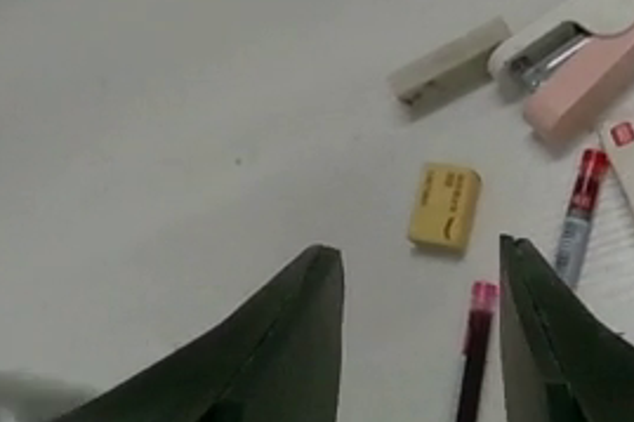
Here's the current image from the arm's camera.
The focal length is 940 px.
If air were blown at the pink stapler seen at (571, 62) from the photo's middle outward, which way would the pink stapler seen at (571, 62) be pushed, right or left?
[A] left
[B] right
[B]
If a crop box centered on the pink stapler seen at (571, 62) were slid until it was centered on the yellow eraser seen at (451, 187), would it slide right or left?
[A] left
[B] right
[A]
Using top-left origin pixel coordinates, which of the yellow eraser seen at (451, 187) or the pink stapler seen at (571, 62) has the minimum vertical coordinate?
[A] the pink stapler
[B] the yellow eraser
[A]
